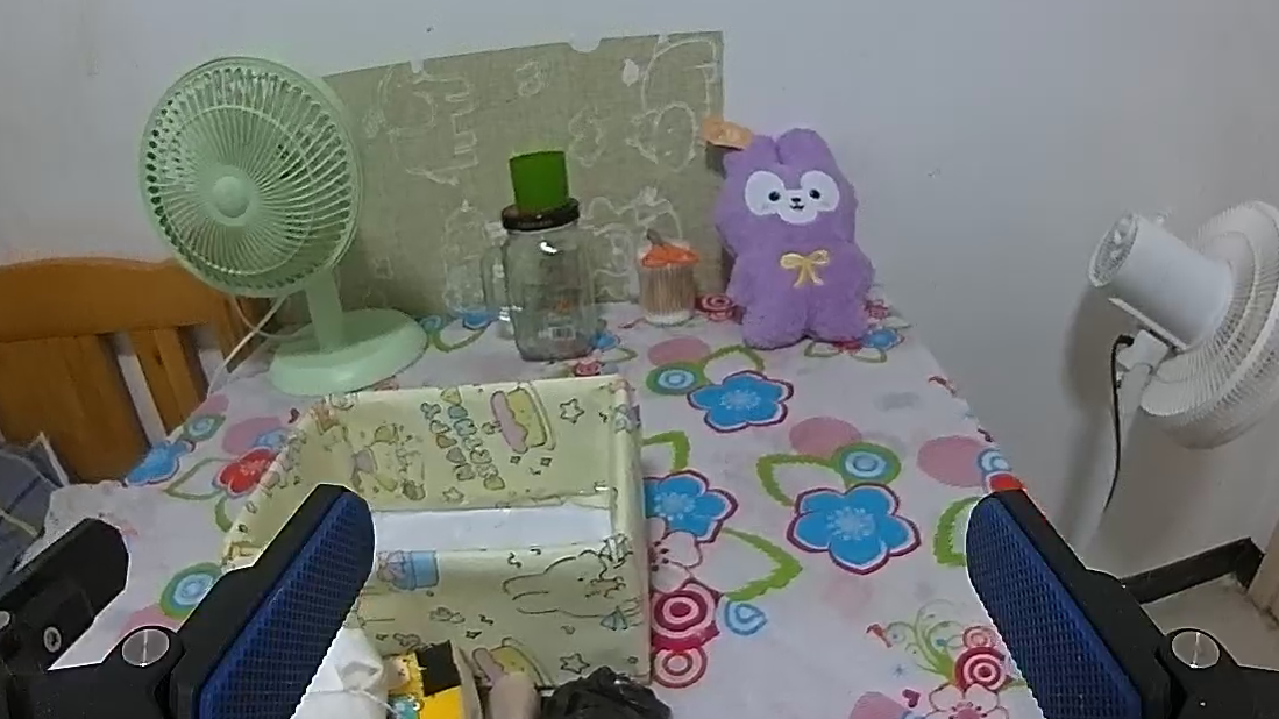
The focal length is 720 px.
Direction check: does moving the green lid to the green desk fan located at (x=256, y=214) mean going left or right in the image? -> left
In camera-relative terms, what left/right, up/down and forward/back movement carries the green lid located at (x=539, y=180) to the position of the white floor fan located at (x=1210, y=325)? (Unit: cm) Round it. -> right by 70 centimeters, down by 13 centimeters, back by 1 centimeter
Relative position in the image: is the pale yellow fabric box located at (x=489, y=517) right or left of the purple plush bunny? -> left
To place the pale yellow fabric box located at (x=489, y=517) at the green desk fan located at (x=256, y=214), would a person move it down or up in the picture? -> up
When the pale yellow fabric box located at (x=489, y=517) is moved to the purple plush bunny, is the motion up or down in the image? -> up
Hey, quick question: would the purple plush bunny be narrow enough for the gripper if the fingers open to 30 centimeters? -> yes
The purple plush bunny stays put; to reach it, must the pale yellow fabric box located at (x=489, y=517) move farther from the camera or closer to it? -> farther
